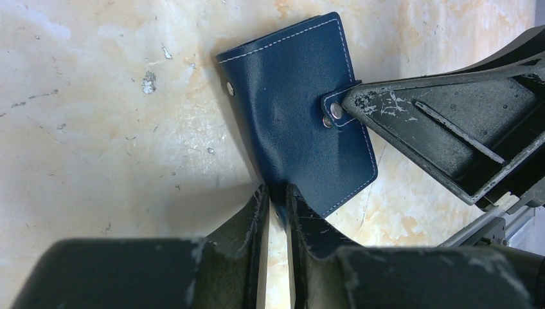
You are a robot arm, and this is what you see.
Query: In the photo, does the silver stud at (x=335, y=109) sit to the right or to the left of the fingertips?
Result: right
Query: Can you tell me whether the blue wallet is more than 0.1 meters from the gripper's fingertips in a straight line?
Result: No.
